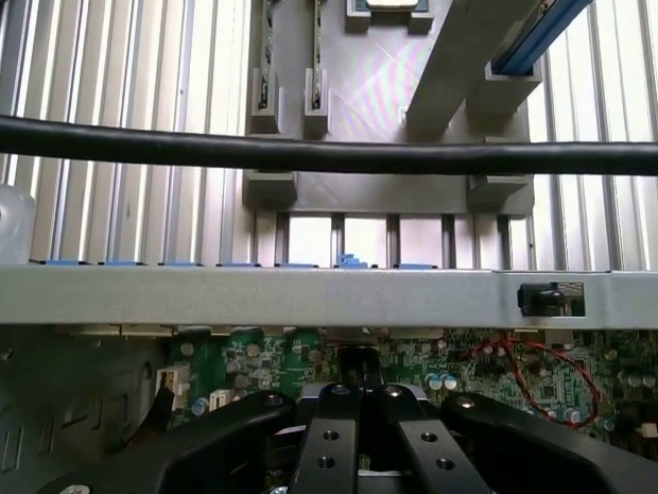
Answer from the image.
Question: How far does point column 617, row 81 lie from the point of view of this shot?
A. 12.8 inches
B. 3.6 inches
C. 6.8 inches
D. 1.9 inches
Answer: A

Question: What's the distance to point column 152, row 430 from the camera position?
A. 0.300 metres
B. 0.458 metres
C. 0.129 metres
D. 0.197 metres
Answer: D

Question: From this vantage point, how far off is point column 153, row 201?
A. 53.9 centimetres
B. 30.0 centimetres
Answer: B

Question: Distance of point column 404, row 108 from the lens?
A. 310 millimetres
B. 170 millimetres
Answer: A

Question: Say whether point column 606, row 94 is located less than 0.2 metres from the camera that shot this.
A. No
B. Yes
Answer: A

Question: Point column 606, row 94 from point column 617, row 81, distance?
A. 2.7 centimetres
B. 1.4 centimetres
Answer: B

